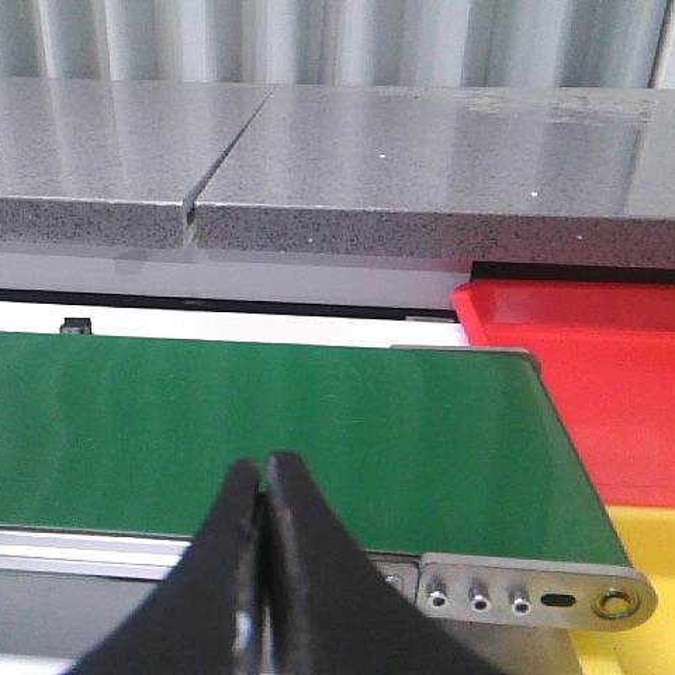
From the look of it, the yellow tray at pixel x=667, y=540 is 0.324 m from the camera.
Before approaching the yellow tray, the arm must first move 0.185 m to the right and 0.138 m down.
